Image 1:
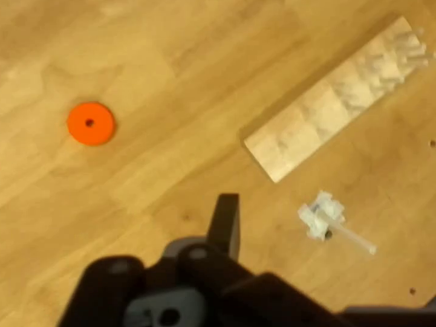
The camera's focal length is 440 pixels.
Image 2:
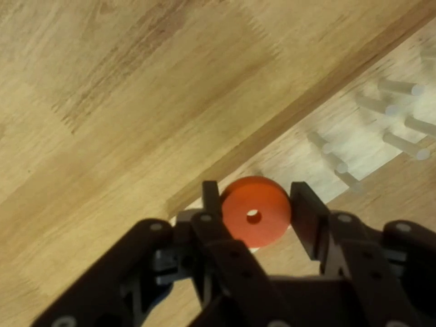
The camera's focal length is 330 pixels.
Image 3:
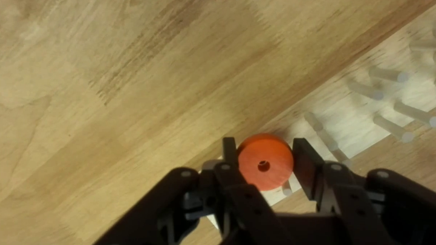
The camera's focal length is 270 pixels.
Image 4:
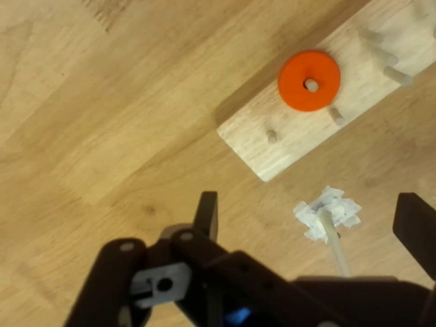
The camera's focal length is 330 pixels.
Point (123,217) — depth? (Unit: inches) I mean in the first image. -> 16.5 in
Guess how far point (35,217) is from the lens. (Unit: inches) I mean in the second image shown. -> 9.3 in
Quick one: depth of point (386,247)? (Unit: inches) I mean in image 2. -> 4.7 in
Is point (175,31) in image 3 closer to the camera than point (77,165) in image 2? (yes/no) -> yes
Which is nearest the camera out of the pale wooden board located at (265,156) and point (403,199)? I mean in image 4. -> point (403,199)
